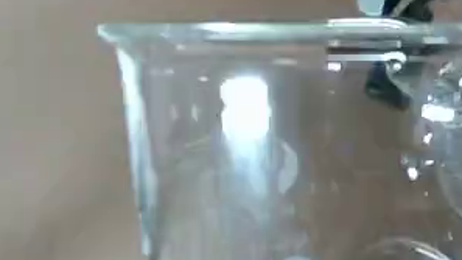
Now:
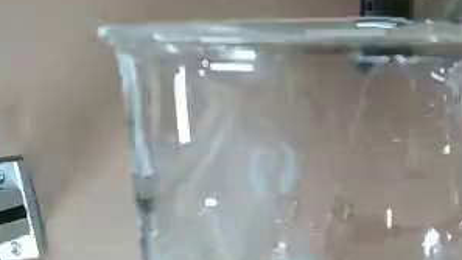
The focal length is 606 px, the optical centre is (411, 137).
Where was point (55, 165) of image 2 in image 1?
out of view
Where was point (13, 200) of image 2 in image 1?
out of view
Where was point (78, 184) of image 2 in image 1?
out of view
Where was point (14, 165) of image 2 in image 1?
out of view
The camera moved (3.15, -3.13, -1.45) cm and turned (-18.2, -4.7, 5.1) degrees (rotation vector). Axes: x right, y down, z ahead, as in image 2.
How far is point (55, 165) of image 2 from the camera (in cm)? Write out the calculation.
Match in image 1: out of view, so can't triangulate
Estimated depth ≈ 47.5 cm
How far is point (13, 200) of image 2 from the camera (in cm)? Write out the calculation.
Match in image 1: out of view, so can't triangulate
Estimated depth ≈ 46.7 cm
